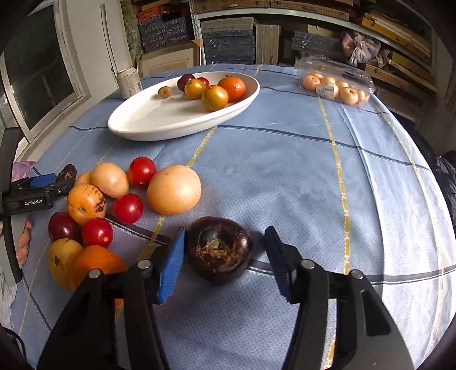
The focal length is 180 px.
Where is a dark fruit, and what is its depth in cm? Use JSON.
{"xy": [219, 246], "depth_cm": 10.6}
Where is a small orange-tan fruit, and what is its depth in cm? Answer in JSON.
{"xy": [309, 81], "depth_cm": 29.6}
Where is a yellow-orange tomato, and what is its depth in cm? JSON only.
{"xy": [216, 98], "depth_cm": 22.1}
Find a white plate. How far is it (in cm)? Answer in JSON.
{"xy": [146, 117], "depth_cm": 27.1}
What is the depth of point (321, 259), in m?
0.108
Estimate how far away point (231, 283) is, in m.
0.107
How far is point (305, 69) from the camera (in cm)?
30.4
